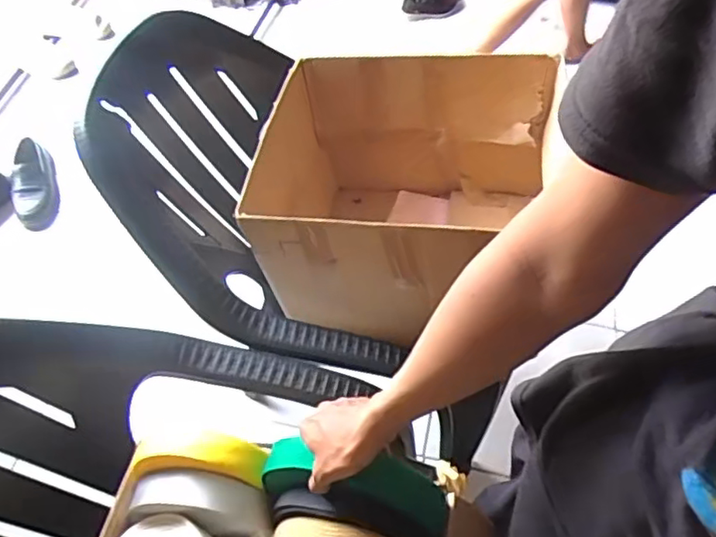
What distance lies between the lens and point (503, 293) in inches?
14.72

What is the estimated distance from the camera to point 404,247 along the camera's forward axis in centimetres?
83.8

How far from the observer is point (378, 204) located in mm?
1249

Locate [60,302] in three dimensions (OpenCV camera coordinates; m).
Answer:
(-0.761, 0.087, 1.593)

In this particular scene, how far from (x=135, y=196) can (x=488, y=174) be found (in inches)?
24.84

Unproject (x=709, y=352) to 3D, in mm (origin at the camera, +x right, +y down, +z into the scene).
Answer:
(202, 48, 351)

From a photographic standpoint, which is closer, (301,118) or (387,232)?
(387,232)

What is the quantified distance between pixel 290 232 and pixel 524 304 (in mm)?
541

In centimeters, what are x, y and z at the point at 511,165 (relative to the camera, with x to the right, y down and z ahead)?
(27.9, -18.7, 110.8)

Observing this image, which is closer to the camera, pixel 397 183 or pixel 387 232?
pixel 387 232

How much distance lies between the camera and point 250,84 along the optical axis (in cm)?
103.9

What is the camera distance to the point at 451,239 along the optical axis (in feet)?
2.626

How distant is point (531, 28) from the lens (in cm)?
207.6

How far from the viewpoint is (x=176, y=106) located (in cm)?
94.3

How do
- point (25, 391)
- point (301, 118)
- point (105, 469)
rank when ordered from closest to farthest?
point (25, 391) → point (105, 469) → point (301, 118)

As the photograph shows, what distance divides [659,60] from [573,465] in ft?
0.986

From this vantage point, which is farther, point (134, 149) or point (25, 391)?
point (134, 149)

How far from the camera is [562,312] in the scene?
1.206 ft

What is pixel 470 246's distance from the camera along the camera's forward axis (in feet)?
2.635

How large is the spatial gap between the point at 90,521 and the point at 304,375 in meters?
0.331

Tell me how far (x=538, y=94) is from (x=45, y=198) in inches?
45.09

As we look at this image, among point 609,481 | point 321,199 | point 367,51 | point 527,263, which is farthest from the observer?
point 367,51

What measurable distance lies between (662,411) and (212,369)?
63.5 cm
